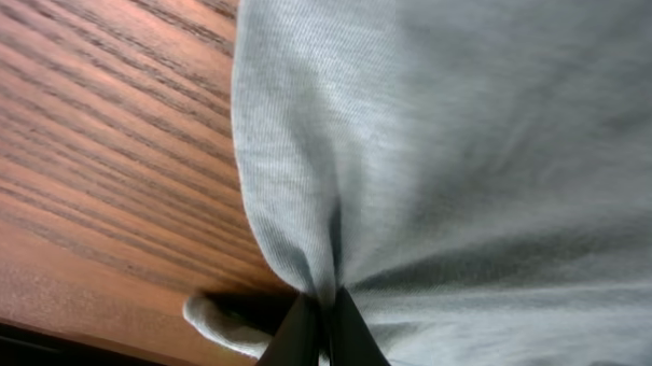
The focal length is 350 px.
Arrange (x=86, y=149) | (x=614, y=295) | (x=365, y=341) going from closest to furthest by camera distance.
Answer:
(x=365, y=341) < (x=86, y=149) < (x=614, y=295)

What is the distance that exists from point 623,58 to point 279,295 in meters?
0.117

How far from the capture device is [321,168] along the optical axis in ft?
0.275

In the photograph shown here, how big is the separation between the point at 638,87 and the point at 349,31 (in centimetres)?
5.5

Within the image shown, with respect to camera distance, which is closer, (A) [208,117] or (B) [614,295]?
(A) [208,117]

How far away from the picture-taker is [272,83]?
0.069 meters

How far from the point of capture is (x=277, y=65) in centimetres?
6.7

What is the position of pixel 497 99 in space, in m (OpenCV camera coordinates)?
(0.034, -0.017, 0.070)

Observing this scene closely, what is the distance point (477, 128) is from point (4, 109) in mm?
109

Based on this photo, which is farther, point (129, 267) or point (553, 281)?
point (129, 267)

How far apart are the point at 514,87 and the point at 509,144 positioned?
0.047ft

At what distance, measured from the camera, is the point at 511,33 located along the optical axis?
6.1cm

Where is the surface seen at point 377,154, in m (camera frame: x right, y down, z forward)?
(0.012, -0.007, 0.082)

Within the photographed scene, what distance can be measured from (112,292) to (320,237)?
105 mm

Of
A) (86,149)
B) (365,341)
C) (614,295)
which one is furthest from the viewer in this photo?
(614,295)

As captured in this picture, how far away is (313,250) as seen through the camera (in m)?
0.097

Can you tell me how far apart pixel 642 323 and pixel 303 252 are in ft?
0.406

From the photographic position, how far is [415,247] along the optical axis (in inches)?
4.00

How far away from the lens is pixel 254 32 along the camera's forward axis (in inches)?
2.45

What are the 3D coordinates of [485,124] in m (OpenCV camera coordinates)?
(0.034, -0.013, 0.074)

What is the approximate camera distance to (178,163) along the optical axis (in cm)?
8.7

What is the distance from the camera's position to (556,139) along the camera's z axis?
0.074 meters
